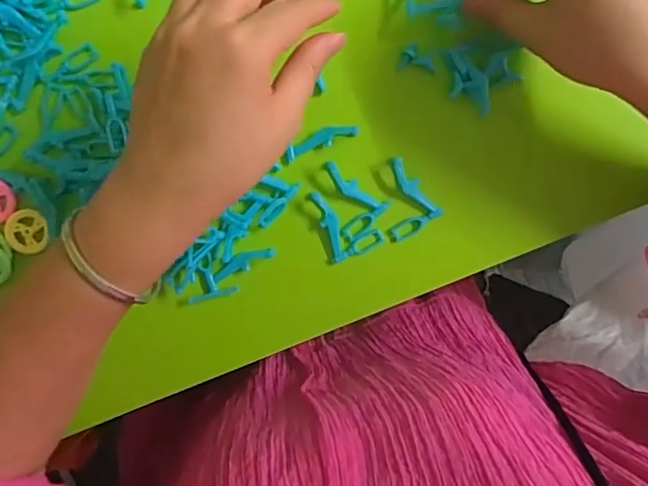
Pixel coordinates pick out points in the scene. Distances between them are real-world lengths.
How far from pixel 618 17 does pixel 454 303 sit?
0.776 ft

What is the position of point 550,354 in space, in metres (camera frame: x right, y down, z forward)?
(0.212, 0.104, 0.494)

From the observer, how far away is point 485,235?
1.264 feet

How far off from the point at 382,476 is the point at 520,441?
75 millimetres

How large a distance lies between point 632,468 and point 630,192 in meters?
0.177

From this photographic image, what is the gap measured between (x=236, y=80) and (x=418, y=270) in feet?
0.748

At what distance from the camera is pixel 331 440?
28.6cm

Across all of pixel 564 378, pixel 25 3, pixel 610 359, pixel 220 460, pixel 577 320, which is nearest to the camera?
pixel 220 460

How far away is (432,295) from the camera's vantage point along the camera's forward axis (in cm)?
43.7

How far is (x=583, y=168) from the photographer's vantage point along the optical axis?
36.2 cm

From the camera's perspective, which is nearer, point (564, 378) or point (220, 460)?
point (220, 460)

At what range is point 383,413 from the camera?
297 mm

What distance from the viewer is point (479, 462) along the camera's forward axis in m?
0.267

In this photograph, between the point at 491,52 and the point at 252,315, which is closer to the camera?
the point at 491,52

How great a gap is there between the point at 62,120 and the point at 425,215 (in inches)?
9.92

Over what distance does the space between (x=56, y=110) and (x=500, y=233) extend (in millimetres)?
316

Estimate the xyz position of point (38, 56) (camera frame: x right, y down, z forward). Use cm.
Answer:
(-18.2, -11.9, 33.7)

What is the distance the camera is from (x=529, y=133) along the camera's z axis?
0.364 metres

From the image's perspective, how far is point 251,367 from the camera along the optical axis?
0.401m

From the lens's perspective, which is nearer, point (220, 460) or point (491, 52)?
point (220, 460)

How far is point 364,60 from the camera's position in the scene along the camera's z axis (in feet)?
1.160

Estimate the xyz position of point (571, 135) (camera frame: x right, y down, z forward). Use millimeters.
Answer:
(169, -74, 358)

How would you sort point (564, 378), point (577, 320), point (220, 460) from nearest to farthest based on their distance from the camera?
point (220, 460)
point (564, 378)
point (577, 320)
